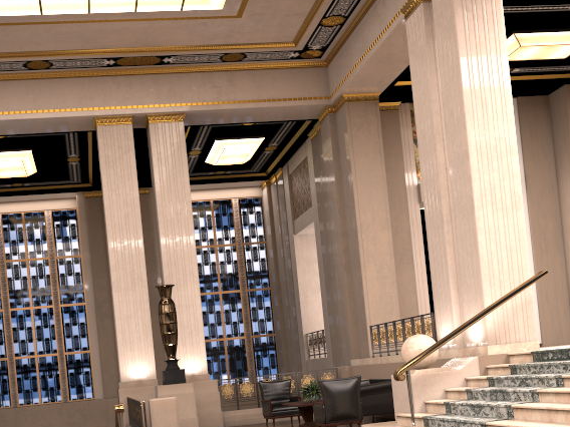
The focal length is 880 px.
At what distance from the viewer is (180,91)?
18.1 metres

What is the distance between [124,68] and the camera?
17.9 metres

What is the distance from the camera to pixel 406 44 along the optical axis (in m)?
15.9

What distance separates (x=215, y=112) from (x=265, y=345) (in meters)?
8.86

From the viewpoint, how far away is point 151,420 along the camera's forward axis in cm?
1191

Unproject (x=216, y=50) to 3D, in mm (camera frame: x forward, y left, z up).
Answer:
(17590, 1332, 3070)

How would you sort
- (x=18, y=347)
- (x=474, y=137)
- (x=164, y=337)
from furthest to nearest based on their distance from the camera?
(x=18, y=347) → (x=164, y=337) → (x=474, y=137)

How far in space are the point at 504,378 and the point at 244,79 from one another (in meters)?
9.81

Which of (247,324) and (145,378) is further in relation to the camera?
(247,324)

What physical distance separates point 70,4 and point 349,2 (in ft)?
15.6

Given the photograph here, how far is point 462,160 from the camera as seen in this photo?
492 inches

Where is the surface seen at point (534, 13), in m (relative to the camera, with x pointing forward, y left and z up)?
(15.63, -4.10, 3.24)

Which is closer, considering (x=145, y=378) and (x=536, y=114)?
(x=145, y=378)

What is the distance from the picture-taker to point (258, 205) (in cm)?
2585

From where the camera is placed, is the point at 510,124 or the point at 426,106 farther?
the point at 426,106

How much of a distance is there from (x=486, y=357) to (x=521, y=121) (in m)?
9.19

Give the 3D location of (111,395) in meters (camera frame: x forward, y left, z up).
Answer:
(23.34, 4.69, -4.88)

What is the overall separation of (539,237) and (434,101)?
7.09 metres

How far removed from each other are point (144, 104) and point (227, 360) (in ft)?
30.7

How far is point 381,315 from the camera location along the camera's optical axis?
17.6m

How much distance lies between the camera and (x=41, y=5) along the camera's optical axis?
48.9 ft

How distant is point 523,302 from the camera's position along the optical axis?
12048mm

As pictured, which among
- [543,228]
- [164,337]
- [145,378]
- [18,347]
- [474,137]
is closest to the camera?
[474,137]
